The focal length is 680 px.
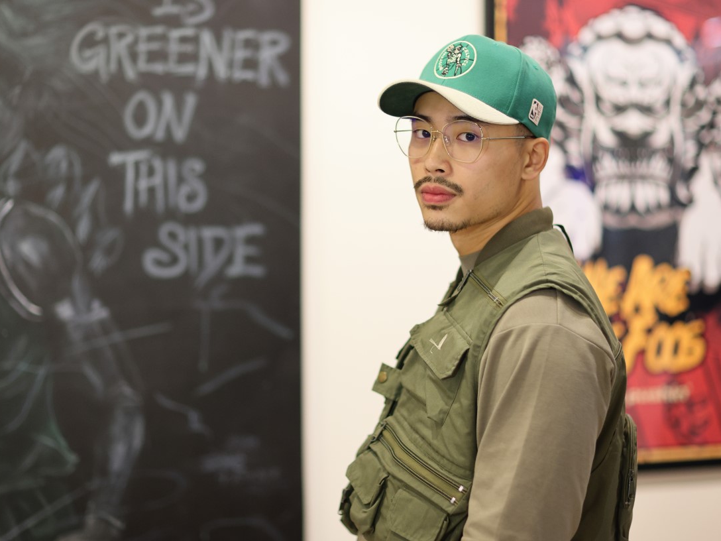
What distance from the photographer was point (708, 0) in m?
1.99

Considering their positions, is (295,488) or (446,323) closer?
(446,323)

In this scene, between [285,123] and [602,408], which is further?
[285,123]

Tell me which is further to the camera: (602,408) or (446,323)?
(446,323)

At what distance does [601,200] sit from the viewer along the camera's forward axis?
1930 millimetres

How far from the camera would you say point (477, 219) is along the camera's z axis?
1.04 meters

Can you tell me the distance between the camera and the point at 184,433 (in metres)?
1.71

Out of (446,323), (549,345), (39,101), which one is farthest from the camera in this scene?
(39,101)

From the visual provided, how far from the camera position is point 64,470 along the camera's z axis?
1658 mm

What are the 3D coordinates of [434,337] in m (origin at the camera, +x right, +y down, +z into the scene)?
(0.11, 0.10, 1.02)

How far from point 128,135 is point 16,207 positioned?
0.32m

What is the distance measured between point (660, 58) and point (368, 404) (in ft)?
4.22

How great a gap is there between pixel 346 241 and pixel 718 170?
3.67ft

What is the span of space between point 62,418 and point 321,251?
76cm

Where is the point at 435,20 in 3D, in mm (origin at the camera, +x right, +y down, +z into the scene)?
(204, -675, 1841)

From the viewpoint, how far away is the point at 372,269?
1.83 meters

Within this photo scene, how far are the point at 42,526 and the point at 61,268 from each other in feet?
2.07

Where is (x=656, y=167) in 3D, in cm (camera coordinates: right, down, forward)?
(85, -30, 195)

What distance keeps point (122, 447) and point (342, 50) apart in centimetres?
116

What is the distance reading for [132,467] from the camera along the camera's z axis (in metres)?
1.69

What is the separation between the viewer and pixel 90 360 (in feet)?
5.48

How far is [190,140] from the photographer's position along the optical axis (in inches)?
67.4

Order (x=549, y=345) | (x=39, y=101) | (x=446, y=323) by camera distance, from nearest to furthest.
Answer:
(x=549, y=345), (x=446, y=323), (x=39, y=101)
